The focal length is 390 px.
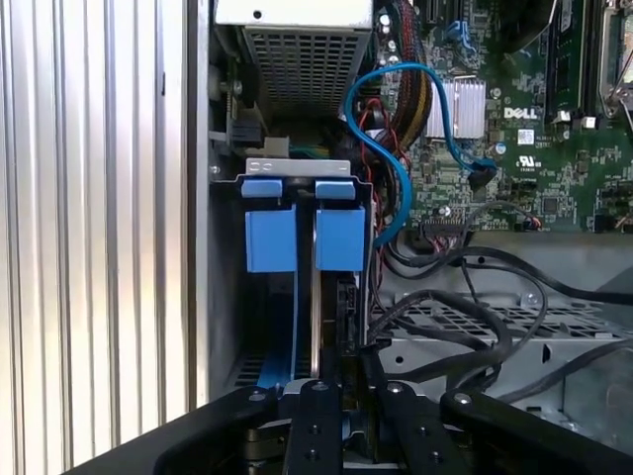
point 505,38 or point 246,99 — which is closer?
point 246,99

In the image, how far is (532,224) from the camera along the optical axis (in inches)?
11.61

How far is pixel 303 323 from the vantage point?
19.4cm

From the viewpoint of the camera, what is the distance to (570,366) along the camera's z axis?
217mm

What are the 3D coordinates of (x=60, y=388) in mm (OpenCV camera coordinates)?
(-208, 119, 315)

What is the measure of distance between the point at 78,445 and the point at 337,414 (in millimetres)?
321

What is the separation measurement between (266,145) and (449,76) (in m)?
0.172

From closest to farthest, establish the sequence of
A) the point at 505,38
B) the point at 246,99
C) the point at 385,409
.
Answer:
the point at 385,409, the point at 246,99, the point at 505,38

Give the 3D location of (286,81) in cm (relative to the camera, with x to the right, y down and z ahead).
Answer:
(-1.6, -8.8, 21.4)

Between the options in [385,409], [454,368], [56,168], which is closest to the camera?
[385,409]

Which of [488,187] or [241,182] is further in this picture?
[488,187]

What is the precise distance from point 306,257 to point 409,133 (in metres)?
0.116

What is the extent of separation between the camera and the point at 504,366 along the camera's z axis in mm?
233

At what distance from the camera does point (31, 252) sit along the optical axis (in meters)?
0.310

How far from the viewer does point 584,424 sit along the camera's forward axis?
21.6 cm

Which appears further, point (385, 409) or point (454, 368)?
point (454, 368)

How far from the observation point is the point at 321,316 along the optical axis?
176mm

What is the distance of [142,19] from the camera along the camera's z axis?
30.8 cm

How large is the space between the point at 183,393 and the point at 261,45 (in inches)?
10.74

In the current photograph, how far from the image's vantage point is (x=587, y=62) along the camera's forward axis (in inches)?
11.45

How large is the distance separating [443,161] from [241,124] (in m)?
0.183

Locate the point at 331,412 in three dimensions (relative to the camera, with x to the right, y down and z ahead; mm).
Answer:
(4, 43, 98)

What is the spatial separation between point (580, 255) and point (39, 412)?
1.529 feet
